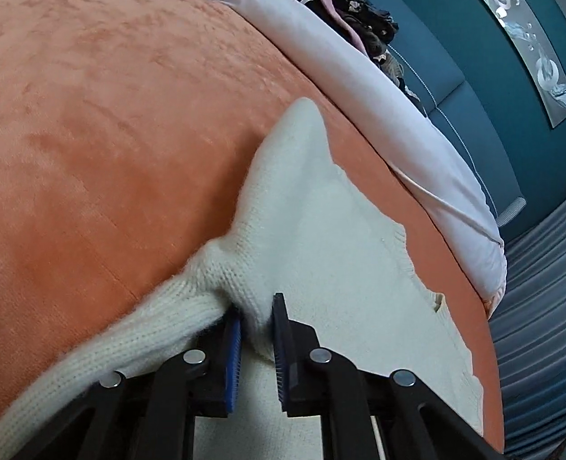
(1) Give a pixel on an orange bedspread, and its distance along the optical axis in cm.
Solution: (76, 142), 9.3 centimeters
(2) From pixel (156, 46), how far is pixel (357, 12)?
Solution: 88.6 centimeters.
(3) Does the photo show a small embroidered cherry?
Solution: No.
